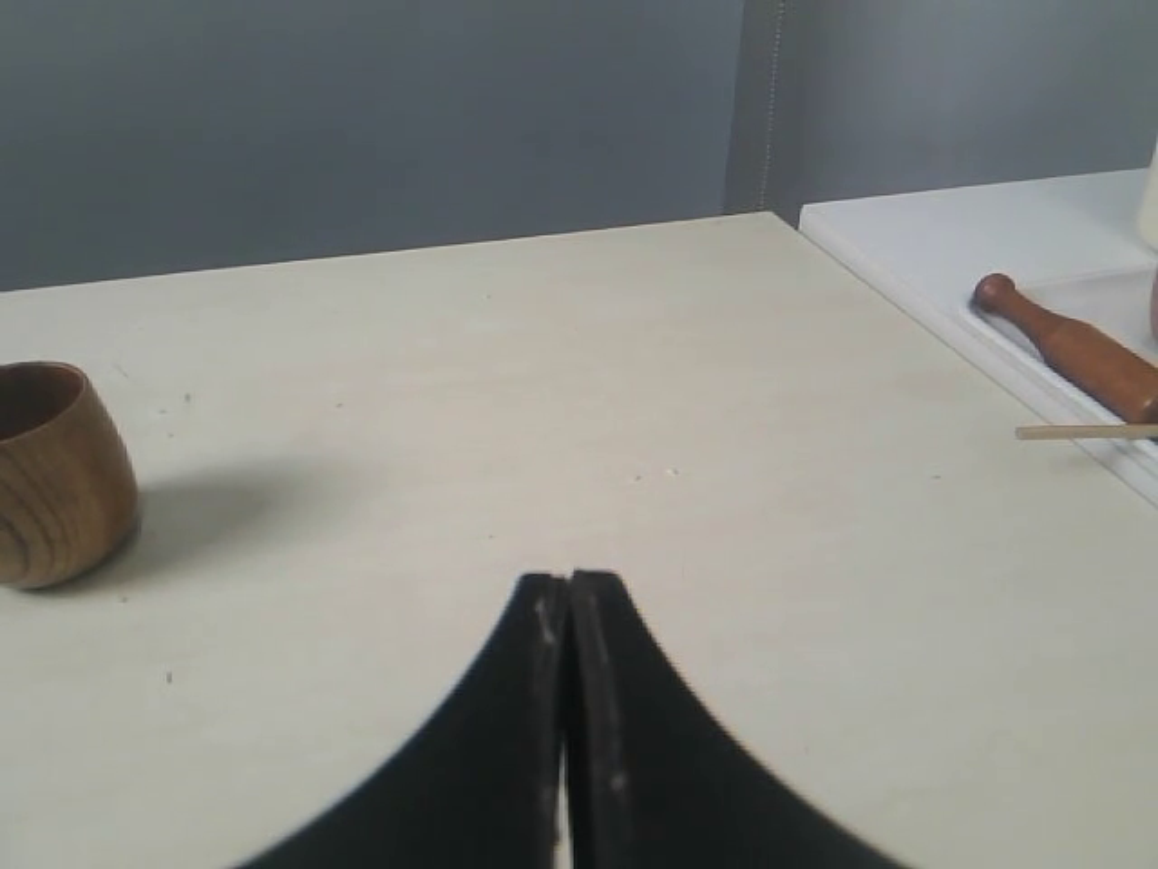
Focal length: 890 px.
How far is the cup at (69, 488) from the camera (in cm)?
36.5
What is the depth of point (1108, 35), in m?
1.093
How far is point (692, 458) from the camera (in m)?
0.445
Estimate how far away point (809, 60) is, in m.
0.982
